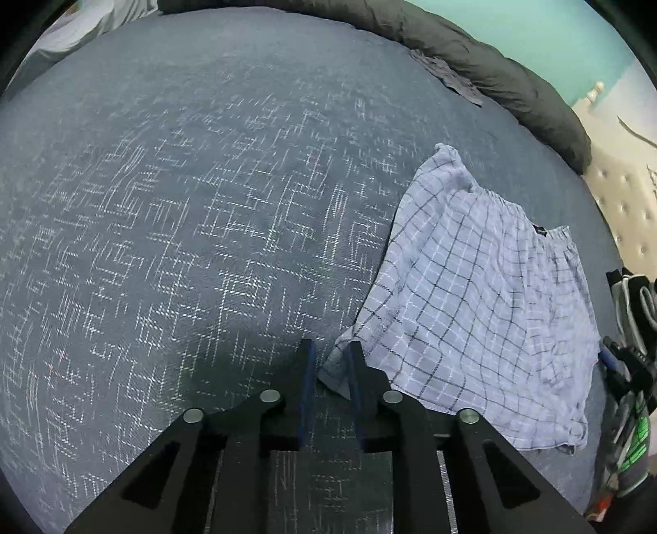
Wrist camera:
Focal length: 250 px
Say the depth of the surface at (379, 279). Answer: 132 mm
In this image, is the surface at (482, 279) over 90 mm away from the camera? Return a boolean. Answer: true
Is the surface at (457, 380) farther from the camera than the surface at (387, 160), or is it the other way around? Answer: the surface at (387, 160)
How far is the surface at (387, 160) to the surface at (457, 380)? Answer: 164 mm
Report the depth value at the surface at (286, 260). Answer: 122 mm
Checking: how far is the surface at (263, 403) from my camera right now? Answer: 71 mm
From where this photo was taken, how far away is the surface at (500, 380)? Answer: 129 mm
